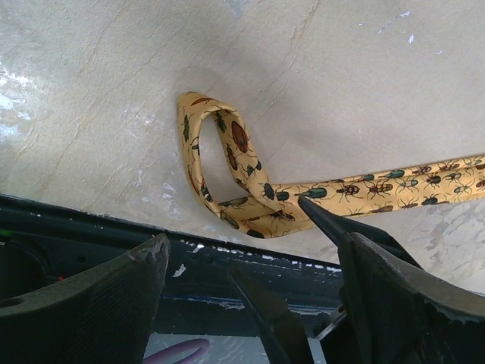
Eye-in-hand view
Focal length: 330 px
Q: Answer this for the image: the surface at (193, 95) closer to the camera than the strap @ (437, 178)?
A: Yes
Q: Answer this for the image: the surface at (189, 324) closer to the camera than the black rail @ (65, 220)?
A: No
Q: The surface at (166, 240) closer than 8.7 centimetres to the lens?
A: No
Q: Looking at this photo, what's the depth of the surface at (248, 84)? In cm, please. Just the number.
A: 23.9
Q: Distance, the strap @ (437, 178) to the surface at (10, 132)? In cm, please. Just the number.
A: 37.7
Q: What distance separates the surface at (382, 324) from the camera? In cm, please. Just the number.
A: 10.1
